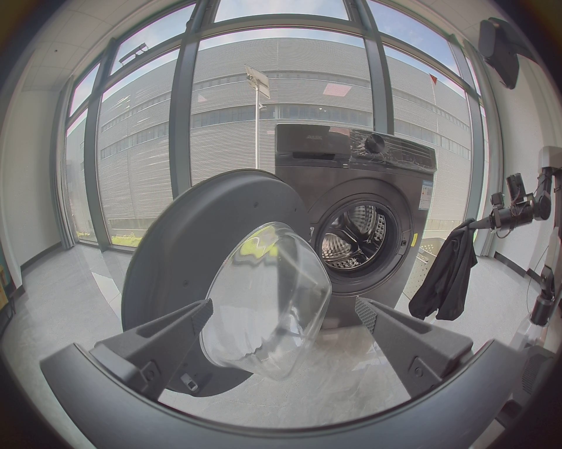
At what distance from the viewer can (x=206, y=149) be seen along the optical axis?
1.024 metres

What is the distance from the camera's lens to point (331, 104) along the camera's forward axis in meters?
0.893

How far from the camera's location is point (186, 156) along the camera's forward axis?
0.988 meters

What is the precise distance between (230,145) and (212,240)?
109.0 centimetres

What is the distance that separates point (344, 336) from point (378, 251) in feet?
1.448

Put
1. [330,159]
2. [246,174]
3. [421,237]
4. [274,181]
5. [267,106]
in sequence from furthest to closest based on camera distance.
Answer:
1. [267,106]
2. [421,237]
3. [330,159]
4. [274,181]
5. [246,174]

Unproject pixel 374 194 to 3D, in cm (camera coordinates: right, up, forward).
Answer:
(30.7, 10.0, 44.8)

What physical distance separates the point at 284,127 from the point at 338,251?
0.667 meters

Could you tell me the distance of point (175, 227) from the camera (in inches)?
4.93

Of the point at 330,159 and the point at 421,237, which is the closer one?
the point at 330,159

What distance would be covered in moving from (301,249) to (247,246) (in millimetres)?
132

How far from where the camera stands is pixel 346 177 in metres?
0.423

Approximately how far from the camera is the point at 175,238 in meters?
0.123

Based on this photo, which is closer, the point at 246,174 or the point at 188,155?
the point at 246,174

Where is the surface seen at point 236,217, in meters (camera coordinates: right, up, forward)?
(-0.055, 0.008, 0.186)

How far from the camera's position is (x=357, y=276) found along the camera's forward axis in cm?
55.9

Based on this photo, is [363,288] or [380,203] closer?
[380,203]

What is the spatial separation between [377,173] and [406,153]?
14.2 cm

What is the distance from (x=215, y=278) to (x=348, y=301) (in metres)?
0.605

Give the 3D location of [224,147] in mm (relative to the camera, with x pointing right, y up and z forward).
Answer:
(-417, 574, 1021)

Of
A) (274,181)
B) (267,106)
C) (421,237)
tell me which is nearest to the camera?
(274,181)

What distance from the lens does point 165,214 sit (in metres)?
0.126

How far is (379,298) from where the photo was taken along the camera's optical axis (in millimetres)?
577
